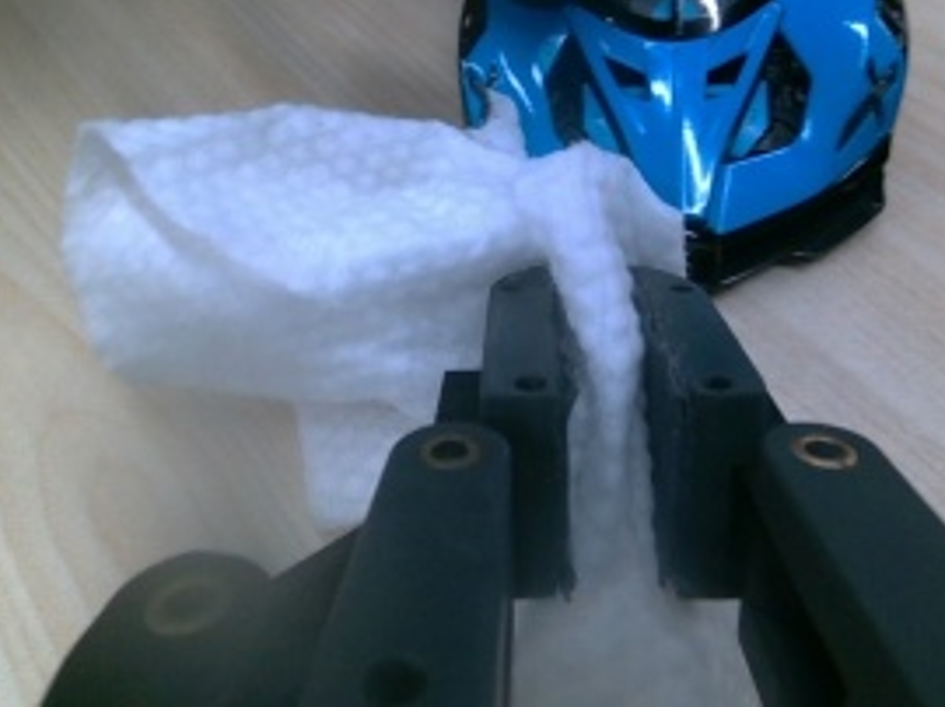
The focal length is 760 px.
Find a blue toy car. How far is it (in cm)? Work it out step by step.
Location: (680, 29)
Edge pixels: (463, 75), (904, 75)
Size in pixels = 904 - 463 = 441 px
Actual size ≈ 6.3 cm
Depth = focal length · actual size / size in pixels = 760 · 6.3 / 441 = 10.9 cm
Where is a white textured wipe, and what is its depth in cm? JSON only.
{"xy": [295, 236], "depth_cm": 9.6}
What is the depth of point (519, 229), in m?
0.09
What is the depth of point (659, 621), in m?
0.08
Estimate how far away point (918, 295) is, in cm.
11.7
